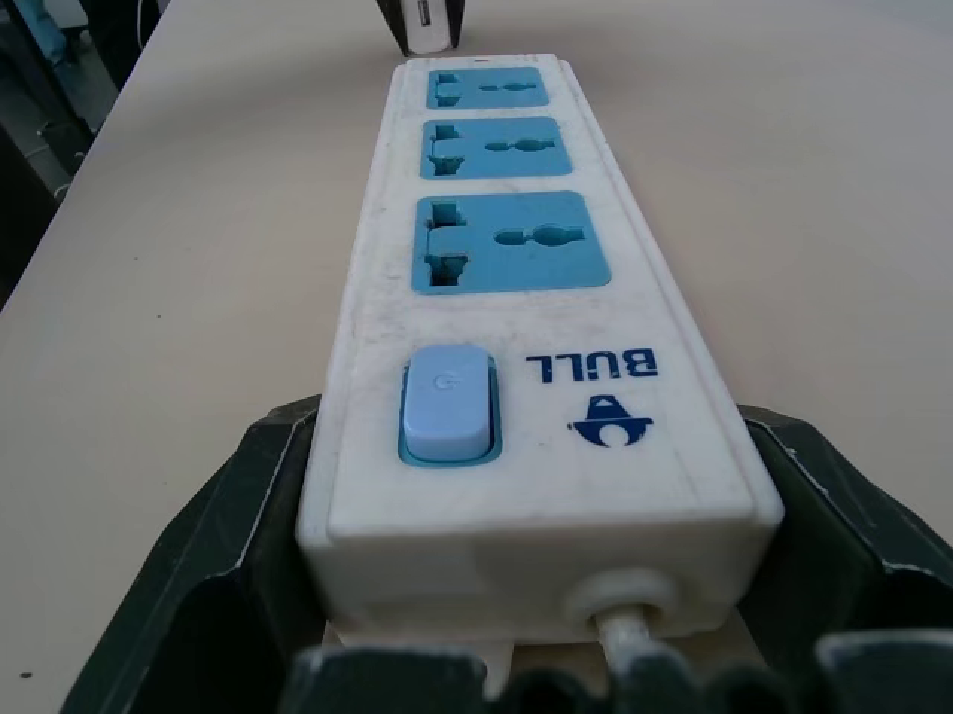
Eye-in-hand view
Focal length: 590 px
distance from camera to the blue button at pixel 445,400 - 72 millimeters
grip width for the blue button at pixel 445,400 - 12 millimeters
